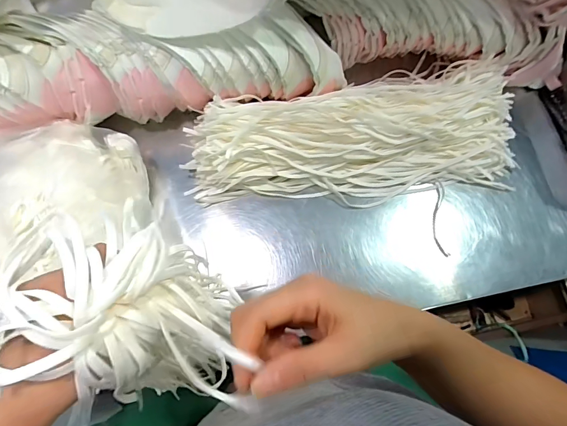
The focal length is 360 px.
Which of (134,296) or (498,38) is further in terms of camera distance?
(498,38)

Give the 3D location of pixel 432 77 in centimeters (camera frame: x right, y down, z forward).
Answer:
(24.8, -22.6, 60.1)

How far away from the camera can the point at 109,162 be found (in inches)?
19.23

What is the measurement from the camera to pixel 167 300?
9.58 inches

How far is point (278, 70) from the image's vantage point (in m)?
0.492

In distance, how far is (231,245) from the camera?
1.795ft

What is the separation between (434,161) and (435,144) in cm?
2.7

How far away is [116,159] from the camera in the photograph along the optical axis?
0.503 meters

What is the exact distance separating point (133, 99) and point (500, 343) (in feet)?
2.158

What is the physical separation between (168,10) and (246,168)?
0.222 meters

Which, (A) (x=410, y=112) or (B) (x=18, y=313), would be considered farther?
(A) (x=410, y=112)

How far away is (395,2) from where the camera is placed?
1.681 feet

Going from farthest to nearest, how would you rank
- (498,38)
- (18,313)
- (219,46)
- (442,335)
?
(498,38) → (219,46) → (442,335) → (18,313)

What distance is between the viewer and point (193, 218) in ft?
1.805

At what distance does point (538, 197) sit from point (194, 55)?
1.802 ft

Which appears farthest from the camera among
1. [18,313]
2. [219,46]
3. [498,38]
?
[498,38]

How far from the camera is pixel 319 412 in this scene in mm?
200

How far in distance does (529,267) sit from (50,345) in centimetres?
58.8

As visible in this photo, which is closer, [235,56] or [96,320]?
[96,320]

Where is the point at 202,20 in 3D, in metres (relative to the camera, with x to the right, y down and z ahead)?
(-0.101, -0.239, 0.448)

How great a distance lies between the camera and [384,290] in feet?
1.713

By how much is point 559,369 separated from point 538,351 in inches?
1.86

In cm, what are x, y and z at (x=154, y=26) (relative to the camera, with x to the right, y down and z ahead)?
(-16.1, -23.3, 45.1)
